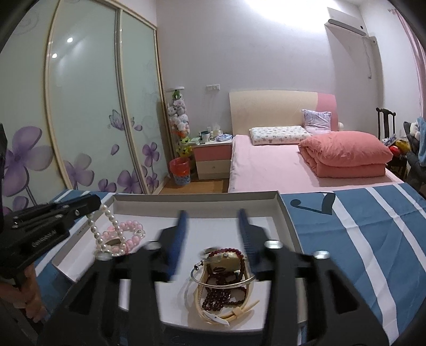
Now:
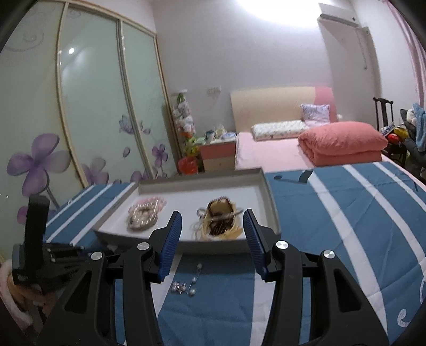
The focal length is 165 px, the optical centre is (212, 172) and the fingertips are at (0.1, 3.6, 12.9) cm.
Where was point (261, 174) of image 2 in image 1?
[276, 200]
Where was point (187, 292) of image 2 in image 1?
out of view
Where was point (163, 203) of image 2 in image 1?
[140, 234]
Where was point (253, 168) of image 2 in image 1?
[266, 191]
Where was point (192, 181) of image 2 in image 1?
[183, 202]
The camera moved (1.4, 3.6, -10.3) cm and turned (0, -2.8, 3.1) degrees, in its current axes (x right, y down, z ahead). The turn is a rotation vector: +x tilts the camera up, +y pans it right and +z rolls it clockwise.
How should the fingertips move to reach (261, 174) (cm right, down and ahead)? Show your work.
In image 1: (276, 200)
Lens distortion: too large to triangulate
Depth ≈ 35.6 cm
Right of the camera ≈ 10.7 cm
Down from the camera ≈ 0.3 cm
From the fingertips = (right, down, depth) − fingertips = (10.7, 0.3, 35.6) − (0.1, 3.6, 12.9) = (10.6, -3.3, 22.7) cm
Between the fingers? no
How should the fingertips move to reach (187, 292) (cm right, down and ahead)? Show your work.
In image 1: out of view, so can't triangulate
Depth ≈ 15.6 cm
Right of the camera ≈ -3.0 cm
Down from the camera ≈ 14.2 cm
From the fingertips = (right, down, depth) − fingertips = (-3.0, 14.2, 15.6) − (0.1, 3.6, 12.9) = (-3.1, 10.6, 2.7) cm
Between the fingers? no
